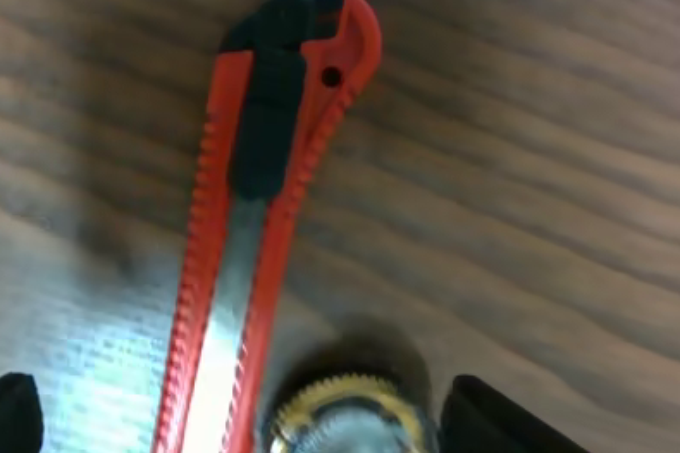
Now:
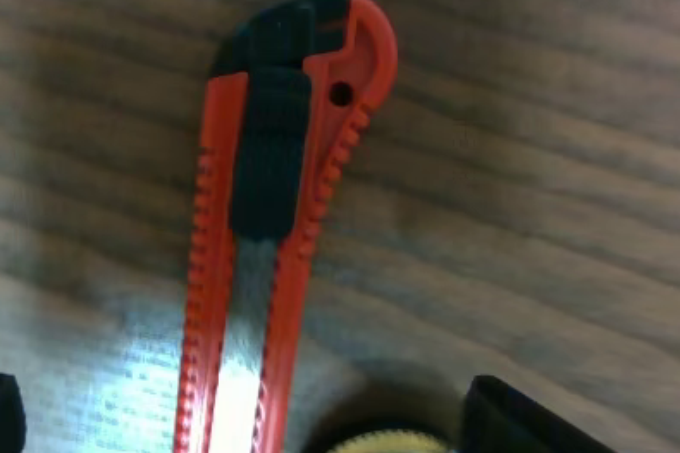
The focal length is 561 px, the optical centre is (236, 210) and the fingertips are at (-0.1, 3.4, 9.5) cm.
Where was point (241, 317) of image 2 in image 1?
[232, 266]
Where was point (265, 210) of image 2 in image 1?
[259, 174]
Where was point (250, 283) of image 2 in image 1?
[242, 236]
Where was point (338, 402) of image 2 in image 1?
[310, 350]
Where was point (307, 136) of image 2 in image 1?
[299, 111]
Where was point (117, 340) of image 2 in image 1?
[119, 284]
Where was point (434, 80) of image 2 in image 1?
[412, 70]
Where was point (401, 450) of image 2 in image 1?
[364, 393]
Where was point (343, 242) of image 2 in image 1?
[323, 207]
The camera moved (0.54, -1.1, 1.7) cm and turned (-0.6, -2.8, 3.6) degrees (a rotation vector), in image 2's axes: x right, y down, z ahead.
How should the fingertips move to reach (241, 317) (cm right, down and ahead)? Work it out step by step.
Same point in image 1: (232, 266)
Lens distortion: small
With the camera's turn undone = (232, 266) rotated by (0.6, 2.8, -3.6) degrees = (263, 259)
Disparity in y = 259 - 317 = -58 px
Pixels from centre = 259 - 210 = 49 px
Depth = (focal length × move down - pixels from centre × move ahead) / disparity = (561 × (-1.1) - 49 × 1.7) / (-58) = (-617.1 - 83.3) / (-58) = -700.4 / (-58) = 12.1 cm
Right of the camera = (x - centre x) × depth / focal length = (241 - 236) × 12.1 / 561 = 0.1 cm
Down from the camera = (y - centre y) × depth / focal length = (317 - 210) × 12.1 / 561 = 2.3 cm
Offset = (right, down, depth) - fingertips = (0.1, 2.3, 12.1) - (-0.1, 3.4, 9.5) = (0.2, -1.1, 2.6) cm
Between the fingers? no
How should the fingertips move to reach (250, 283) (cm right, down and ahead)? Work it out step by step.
Same point in image 1: (242, 236)
Lens distortion: small
With the camera's turn undone = (242, 236) rotated by (0.6, 2.8, -3.6) degrees = (271, 229)
Disparity in y = 229 - 283 = -54 px
Pixels from centre = 229 - 210 = 19 px
Depth = (focal length × move down - pixels from centre × move ahead) / disparity = (561 × (-1.1) - 19 × 1.7) / (-54) = (-617.1 - 32.3) / (-54) = -649.4 / (-54) = 12.0 cm
Right of the camera = (x - centre x) × depth / focal length = (250 - 236) × 12.0 / 561 = 0.3 cm
Down from the camera = (y - centre y) × depth / focal length = (283 - 210) × 12.0 / 561 = 1.6 cm
Offset = (right, down, depth) - fingertips = (0.3, 1.6, 12.0) - (-0.1, 3.4, 9.5) = (0.4, -1.8, 2.5) cm
Between the fingers? no
